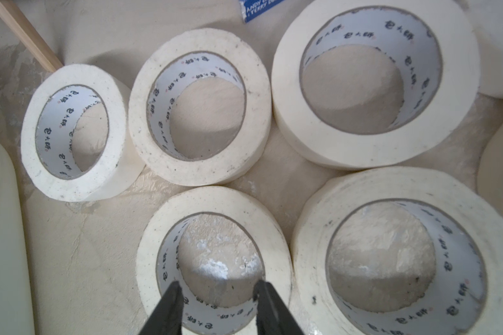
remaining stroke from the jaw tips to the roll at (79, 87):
0.148 m
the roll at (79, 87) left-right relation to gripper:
Left
